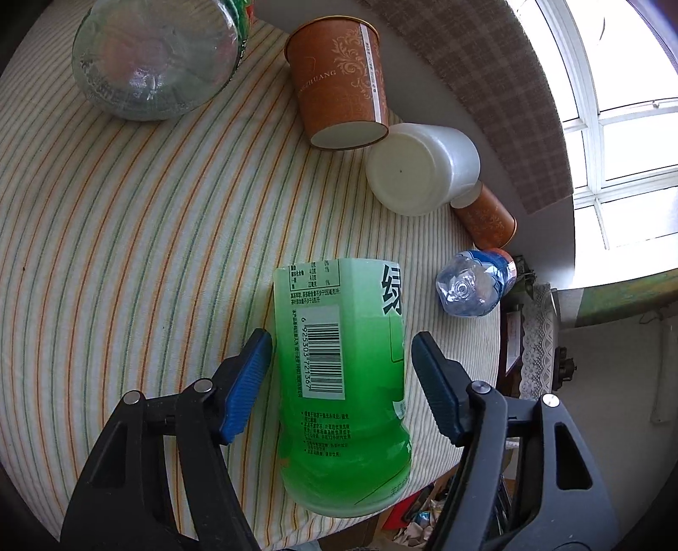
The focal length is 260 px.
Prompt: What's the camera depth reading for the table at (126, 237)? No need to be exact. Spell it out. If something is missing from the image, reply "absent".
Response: eight centimetres

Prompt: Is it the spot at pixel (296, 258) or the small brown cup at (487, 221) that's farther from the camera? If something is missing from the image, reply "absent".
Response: the small brown cup at (487, 221)

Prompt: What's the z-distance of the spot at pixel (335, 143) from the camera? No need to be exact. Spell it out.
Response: sixteen centimetres

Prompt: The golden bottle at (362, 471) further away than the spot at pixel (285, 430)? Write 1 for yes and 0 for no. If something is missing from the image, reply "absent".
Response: absent

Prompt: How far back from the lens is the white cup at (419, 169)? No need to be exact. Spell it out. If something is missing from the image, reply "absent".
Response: sixteen centimetres

